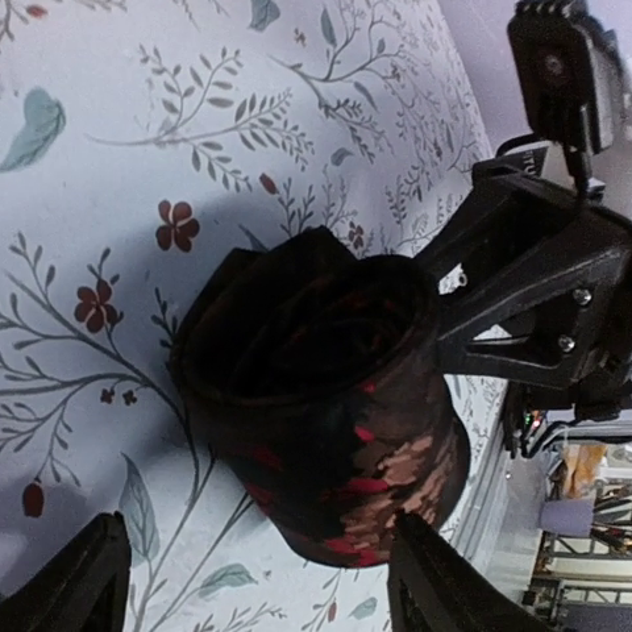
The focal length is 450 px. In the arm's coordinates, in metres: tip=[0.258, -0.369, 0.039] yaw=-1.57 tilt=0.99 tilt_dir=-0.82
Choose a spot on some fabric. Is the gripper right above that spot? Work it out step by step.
Fabric: pixel (57, 163)
Spot straight below the gripper: (167, 507)
Gap right in the image ≈ -0.038 m
Gap up in the image ≈ 0.089 m
Image right, in the arm's axes = (cos(yaw), sin(yaw)) = (cos(-1.57), sin(-1.57)) = (0.001, -1.000)
Image up, in the arm's axes = (-sin(yaw), cos(yaw)) = (1.000, 0.001)
Move = gap right × image right + gap up × image up = -0.038 × (0.001, -1.000) + 0.089 × (1.000, 0.001) = (0.089, 0.038) m
Goal = tip + move = (0.258, -0.369) + (0.089, 0.038) = (0.347, -0.331) m
Length of the move = √(0.089² + 0.038²) = 0.097 m
Lined up (within 0.02 m)? 0.097 ≥ 0.02, so no
